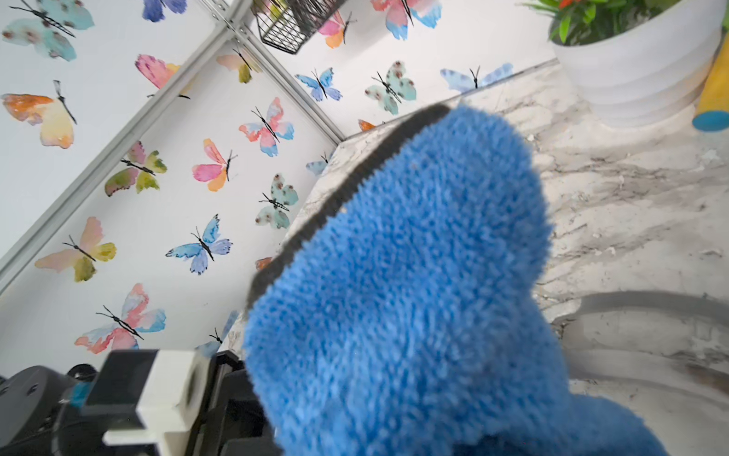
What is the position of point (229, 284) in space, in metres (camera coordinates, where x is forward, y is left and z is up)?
(0.791, 0.344, -0.135)

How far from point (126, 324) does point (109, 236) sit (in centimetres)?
17.7

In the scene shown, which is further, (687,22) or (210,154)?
(210,154)

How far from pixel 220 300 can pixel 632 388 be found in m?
0.786

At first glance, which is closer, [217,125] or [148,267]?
[148,267]

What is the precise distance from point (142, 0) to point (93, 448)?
32.69 inches

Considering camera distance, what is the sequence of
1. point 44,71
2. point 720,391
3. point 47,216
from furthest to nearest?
point 44,71, point 47,216, point 720,391

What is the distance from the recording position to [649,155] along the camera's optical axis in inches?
11.99

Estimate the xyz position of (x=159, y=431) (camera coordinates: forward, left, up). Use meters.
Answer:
(0.149, 0.099, -0.091)

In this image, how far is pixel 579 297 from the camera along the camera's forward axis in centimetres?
27.9

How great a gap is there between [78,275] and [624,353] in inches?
34.00

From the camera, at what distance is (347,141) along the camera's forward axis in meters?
0.898

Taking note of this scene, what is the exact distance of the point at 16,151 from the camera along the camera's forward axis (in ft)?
1.868

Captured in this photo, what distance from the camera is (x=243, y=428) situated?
0.216 metres

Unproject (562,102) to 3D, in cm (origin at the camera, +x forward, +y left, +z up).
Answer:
(42.0, -27.1, 16.0)

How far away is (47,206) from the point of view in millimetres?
592

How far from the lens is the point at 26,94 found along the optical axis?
576mm

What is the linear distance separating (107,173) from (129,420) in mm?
646

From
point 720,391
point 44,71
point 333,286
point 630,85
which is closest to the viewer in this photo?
point 333,286

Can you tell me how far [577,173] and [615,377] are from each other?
8.03 inches

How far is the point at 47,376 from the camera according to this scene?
204 mm

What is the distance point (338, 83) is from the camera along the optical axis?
78.7 cm
